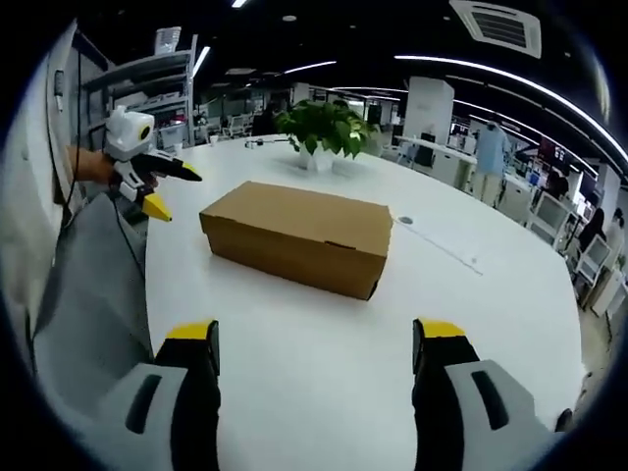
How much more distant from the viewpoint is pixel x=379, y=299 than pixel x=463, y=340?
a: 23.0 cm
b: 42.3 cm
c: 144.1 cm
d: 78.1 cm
a
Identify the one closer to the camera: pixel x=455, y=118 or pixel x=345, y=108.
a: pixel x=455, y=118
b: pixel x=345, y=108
b
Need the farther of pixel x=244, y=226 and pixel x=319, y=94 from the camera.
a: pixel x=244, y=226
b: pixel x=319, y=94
b
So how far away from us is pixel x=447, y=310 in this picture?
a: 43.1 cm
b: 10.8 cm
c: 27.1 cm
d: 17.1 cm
c
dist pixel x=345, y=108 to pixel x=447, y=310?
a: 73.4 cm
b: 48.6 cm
a
